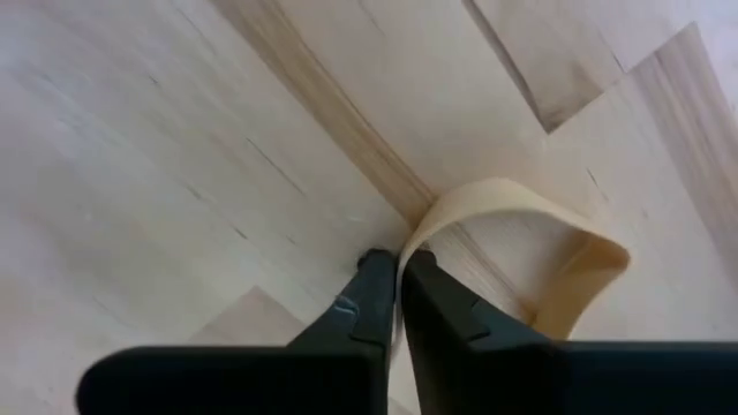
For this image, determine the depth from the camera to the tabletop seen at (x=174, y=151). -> The tabletop seen at (x=174, y=151) sits about 0.092m away.
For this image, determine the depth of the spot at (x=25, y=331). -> The spot at (x=25, y=331) sits about 0.106m away.
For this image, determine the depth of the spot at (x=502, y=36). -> The spot at (x=502, y=36) sits about 0.090m away.
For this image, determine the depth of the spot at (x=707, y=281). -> The spot at (x=707, y=281) sits about 0.123m away.
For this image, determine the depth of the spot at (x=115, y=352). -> The spot at (x=115, y=352) sits about 0.111m away.
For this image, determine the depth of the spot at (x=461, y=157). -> The spot at (x=461, y=157) sits about 0.100m away.
